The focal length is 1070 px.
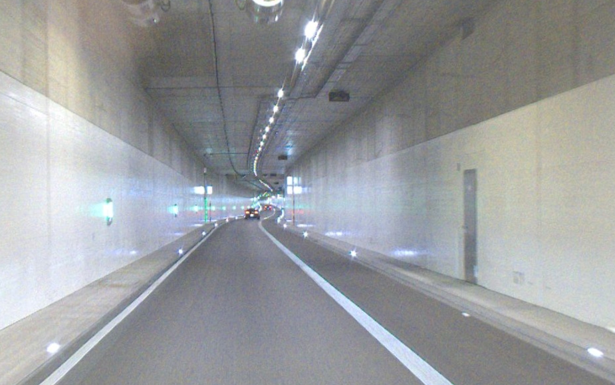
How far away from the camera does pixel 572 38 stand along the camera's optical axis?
15.0 meters

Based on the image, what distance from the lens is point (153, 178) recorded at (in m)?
36.1

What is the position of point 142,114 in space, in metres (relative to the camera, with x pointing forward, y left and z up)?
(32.06, 4.95, 2.24)

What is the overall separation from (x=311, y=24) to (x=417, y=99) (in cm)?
615

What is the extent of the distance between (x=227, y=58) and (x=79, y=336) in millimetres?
18239

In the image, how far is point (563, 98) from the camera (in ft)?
50.7

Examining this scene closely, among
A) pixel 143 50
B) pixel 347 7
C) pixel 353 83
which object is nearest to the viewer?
pixel 347 7

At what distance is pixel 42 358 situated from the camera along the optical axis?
35.9ft

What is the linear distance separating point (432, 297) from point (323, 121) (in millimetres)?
27781

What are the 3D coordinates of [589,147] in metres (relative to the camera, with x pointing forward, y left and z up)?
(14.37, -3.73, 0.56)

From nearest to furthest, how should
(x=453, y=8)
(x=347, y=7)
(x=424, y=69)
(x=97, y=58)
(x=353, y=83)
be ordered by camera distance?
1. (x=347, y=7)
2. (x=453, y=8)
3. (x=97, y=58)
4. (x=424, y=69)
5. (x=353, y=83)

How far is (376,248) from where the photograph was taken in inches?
1450

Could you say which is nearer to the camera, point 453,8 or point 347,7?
point 347,7

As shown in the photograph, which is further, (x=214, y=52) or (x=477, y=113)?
(x=214, y=52)

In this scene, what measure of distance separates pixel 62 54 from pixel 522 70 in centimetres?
756

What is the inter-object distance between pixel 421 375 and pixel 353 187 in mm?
33313

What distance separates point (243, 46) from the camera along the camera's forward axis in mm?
29136

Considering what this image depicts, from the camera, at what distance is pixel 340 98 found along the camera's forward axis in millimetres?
34141

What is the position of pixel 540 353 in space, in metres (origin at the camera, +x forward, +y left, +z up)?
(11.77, -2.53, -1.66)

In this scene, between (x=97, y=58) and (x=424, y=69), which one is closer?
(x=97, y=58)

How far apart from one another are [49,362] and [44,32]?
700cm

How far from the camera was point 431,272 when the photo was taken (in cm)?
2512

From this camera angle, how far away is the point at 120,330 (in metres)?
13.8
